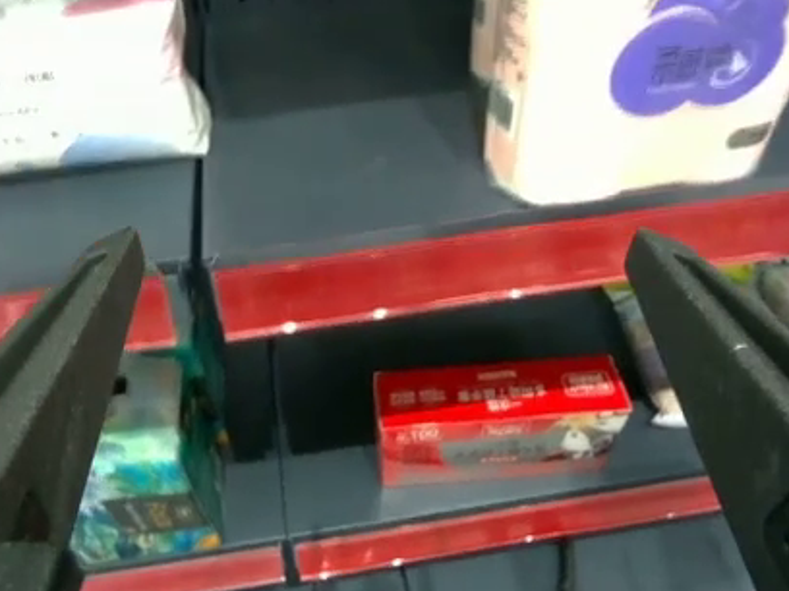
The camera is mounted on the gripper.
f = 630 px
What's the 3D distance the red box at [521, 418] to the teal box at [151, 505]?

Somewhere around 339 millimeters.

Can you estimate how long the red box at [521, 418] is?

I'd put the red box at [521, 418] at 238 millimeters.

